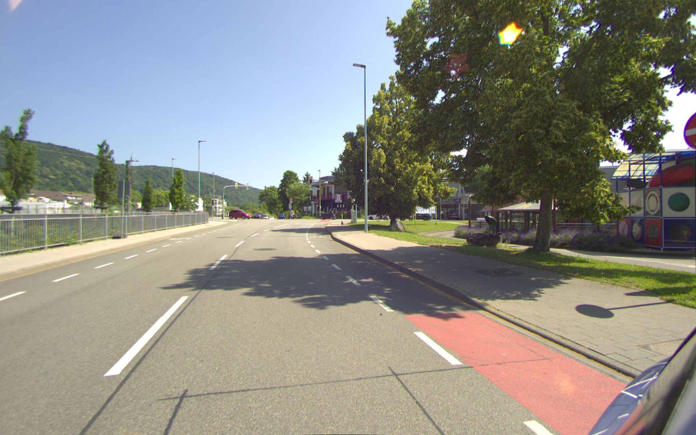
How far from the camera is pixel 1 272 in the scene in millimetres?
8641

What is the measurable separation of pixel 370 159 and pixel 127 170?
35.7 m

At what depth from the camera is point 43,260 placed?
34.9 feet

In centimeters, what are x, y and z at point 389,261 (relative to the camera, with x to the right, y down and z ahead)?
(134, 132, 1036)

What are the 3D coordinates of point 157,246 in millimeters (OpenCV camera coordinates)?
(-8074, 1399, 15657)

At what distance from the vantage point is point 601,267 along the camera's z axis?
795 cm

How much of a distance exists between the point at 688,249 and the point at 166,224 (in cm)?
3087

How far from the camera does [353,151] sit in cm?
2702

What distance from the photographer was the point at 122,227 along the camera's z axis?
66.6 ft

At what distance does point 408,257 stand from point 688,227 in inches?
514

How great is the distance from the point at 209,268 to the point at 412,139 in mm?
6956

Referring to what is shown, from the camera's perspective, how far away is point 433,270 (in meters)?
8.36

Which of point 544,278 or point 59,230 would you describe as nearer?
point 544,278

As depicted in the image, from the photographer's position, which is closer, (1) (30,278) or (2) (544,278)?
(2) (544,278)

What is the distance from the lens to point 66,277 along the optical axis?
8.34 m

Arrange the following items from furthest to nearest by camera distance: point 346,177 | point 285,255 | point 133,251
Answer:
point 346,177
point 133,251
point 285,255

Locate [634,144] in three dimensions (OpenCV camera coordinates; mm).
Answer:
(8364, -1907, 10335)

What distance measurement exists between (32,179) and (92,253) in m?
5.04

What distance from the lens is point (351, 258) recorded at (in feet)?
37.4

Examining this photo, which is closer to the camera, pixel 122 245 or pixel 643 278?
pixel 643 278

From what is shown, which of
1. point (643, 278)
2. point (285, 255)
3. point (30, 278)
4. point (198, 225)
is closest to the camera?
point (643, 278)

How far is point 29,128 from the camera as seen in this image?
14.5m

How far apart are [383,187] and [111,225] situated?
54.6ft
